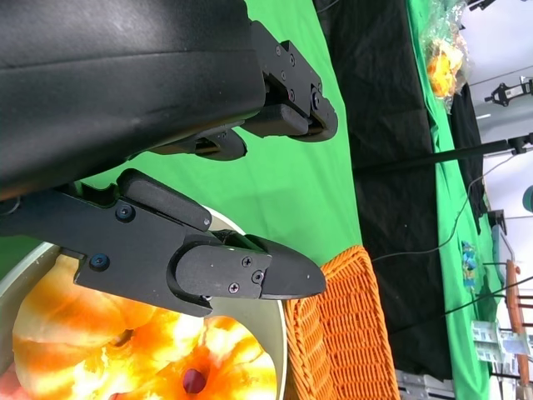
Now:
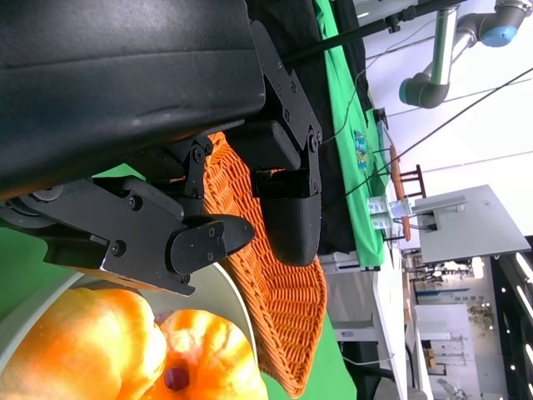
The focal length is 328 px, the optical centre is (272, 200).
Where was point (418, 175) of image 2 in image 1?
out of view
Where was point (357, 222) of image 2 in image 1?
[457, 348]
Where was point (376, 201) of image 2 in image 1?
[484, 327]
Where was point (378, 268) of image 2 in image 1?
out of view
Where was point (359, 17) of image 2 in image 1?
[480, 118]
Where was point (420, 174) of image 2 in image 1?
out of view
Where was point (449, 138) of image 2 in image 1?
out of view
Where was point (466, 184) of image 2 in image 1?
out of view
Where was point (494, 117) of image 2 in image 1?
out of view
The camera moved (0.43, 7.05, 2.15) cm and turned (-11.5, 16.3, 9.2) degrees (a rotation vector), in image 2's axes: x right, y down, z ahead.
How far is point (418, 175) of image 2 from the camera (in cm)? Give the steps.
Match in image 1: out of view, so can't triangulate
Depth ≈ 119.6 cm
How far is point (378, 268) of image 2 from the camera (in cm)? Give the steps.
Match in image 1: out of view, so can't triangulate
Depth ≈ 105.3 cm
